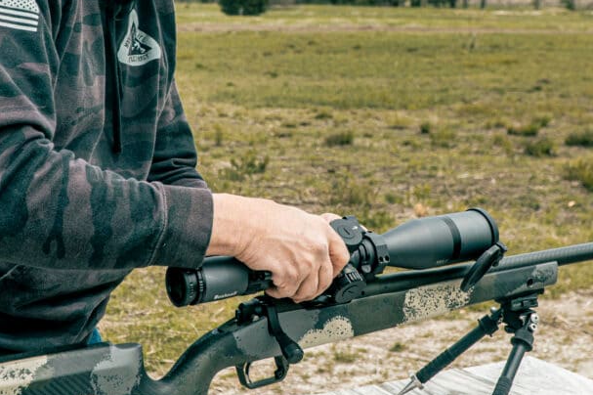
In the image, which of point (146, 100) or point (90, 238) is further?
point (146, 100)

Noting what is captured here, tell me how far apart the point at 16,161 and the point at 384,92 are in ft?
67.3

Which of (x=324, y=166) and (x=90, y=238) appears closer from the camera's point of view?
(x=90, y=238)

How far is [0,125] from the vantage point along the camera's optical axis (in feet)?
5.93

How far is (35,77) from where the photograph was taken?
6.24 feet

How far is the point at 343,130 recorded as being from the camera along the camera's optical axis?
53.2 feet

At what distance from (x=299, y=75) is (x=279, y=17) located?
29.3m

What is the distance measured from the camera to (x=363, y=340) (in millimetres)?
7196

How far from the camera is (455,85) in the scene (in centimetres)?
2431

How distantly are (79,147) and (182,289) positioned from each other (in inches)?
15.5

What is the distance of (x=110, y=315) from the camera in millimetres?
7328

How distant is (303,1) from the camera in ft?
206

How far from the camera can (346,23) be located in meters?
50.8

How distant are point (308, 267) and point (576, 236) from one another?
8133 millimetres

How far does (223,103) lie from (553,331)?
12904 mm

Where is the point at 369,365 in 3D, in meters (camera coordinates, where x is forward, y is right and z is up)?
(6.58, 0.44, -1.02)

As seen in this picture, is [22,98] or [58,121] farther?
[58,121]

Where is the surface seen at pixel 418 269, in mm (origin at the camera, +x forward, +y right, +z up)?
(2923, 333, -194)

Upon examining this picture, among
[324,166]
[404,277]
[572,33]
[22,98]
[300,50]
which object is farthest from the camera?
[572,33]

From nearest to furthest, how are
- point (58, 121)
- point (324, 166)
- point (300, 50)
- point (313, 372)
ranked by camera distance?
1. point (58, 121)
2. point (313, 372)
3. point (324, 166)
4. point (300, 50)

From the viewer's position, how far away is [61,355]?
86.2 inches

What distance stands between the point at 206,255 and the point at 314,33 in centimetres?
4102

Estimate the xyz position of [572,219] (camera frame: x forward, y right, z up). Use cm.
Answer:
(1090, 281, -21)
